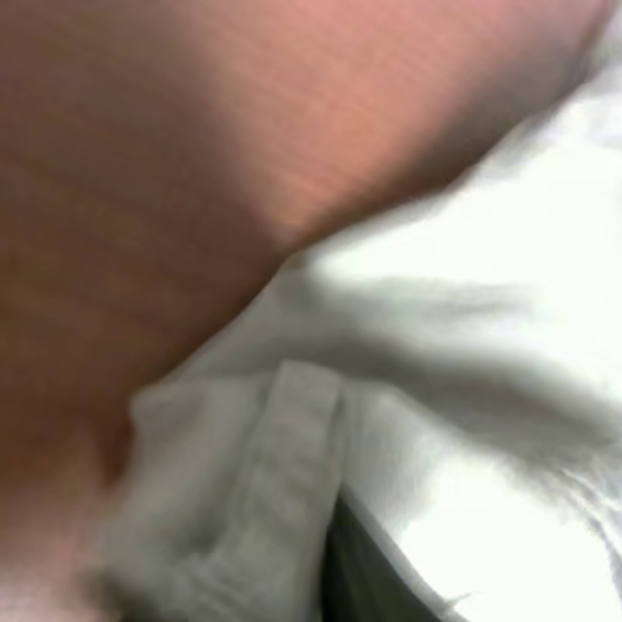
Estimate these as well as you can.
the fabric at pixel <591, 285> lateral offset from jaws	Right by 5.0 inches
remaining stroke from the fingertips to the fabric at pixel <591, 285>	5.3 inches
